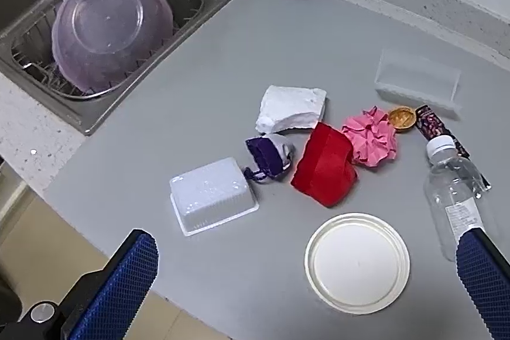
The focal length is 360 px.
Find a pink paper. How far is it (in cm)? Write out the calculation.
Location: (370, 132)
Endpoints: (361, 113), (381, 161)
Size in the image = √((381 - 361)² + (161 - 113)²) = 52 px
Real size ≈ 5.3 cm
Depth = focal length × real size / size in the image = 360 × 5.3 / 52 = 36.7 cm
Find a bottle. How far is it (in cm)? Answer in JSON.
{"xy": [455, 182], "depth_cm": 38.1}
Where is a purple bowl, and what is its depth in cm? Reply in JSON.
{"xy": [114, 19], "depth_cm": 44.0}
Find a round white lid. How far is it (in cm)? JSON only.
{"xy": [355, 256], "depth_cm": 32.1}
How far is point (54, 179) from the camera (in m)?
0.332
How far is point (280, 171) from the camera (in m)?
0.349
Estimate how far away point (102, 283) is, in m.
0.075
